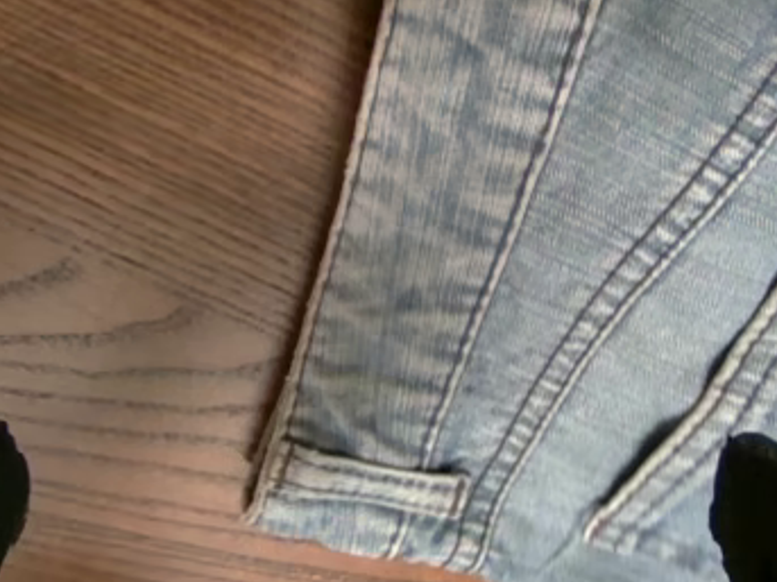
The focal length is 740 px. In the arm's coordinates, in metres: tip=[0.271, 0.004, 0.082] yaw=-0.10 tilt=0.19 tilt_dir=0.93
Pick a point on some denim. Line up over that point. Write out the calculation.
Denim: pixel (712, 223)
Where the gripper would land: (330, 228)
Gap right in the image ≈ 0.100 m
Gap up in the image ≈ 0.000 m
Image right, in the arm's axes = (cos(yaw), sin(yaw)) = (cos(-0.10), sin(-0.10)) = (0.995, -0.100)
Image up, in the arm's axes = (-sin(yaw), cos(yaw)) = (0.100, 0.995)
Move = gap right × image right + gap up × image up = 0.100 × (0.995, -0.100) + 0.000 × (0.100, 0.995) = (0.100, -0.010) m
Goal = tip + move = (0.271, 0.004) + (0.100, -0.010) = (0.371, -0.006) m
Length of the move = √(0.100² + (-0.010)²) = 0.100 m
Lined up already (within 0.02 m)? 0.100 ≥ 0.02, so no
